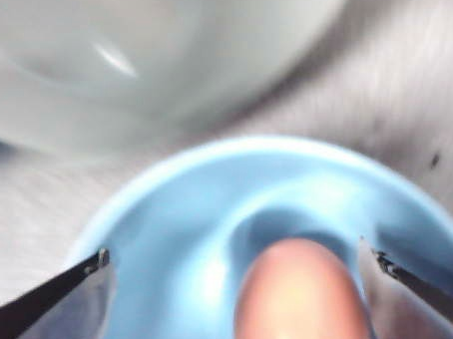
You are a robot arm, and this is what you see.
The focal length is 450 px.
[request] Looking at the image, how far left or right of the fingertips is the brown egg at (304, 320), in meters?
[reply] Right: 0.019 meters.
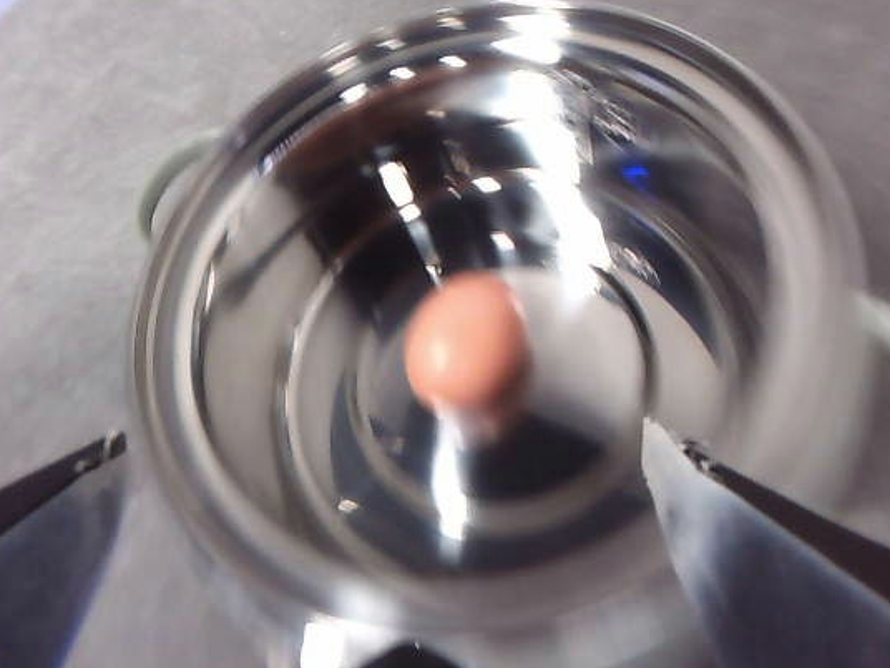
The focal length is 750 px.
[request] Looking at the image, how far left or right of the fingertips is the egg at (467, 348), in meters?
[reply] Right: 0.027 meters.
